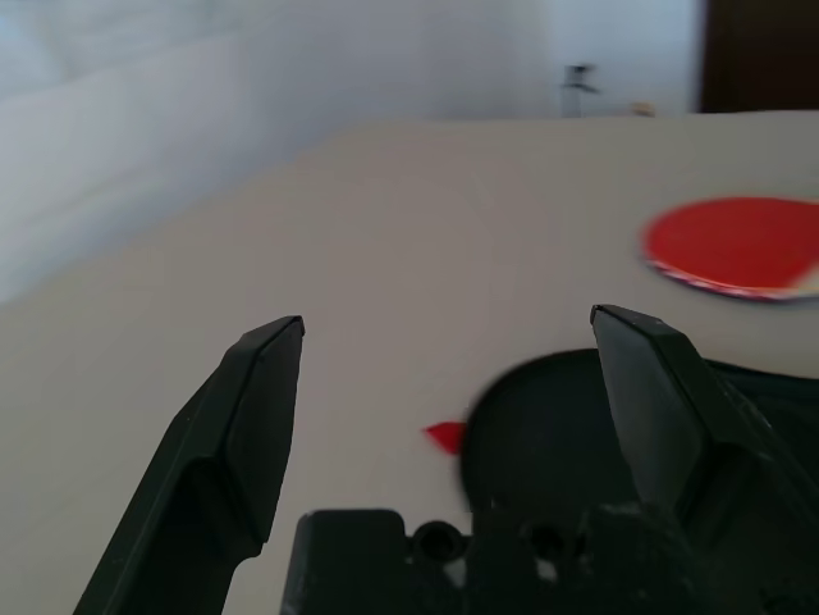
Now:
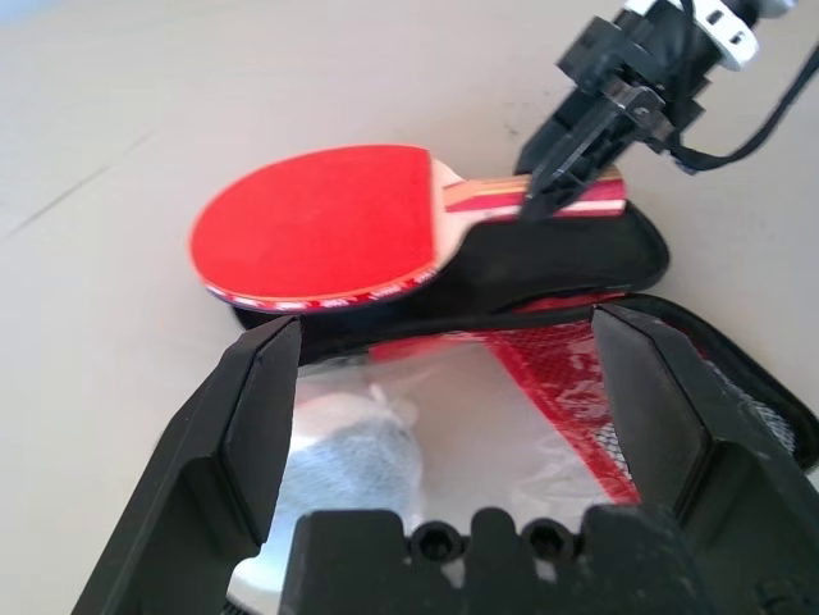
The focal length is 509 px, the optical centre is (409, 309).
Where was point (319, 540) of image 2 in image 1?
on the gripper
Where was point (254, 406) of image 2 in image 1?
on the gripper
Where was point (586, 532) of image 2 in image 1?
on the gripper
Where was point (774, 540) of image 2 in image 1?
on the gripper
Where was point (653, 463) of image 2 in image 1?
on the gripper
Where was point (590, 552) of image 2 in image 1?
on the gripper
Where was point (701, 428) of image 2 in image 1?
on the gripper
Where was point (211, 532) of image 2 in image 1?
on the gripper
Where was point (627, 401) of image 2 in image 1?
on the gripper
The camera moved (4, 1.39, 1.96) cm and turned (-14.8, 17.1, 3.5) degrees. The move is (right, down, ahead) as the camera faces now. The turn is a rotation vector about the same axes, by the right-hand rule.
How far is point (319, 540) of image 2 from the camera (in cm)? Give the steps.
Same point in image 1: it moves with the camera, so can't triangulate
Depth ≈ 6.3 cm
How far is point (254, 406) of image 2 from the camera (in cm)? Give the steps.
Same point in image 1: it moves with the camera, so can't triangulate
Depth ≈ 9.4 cm
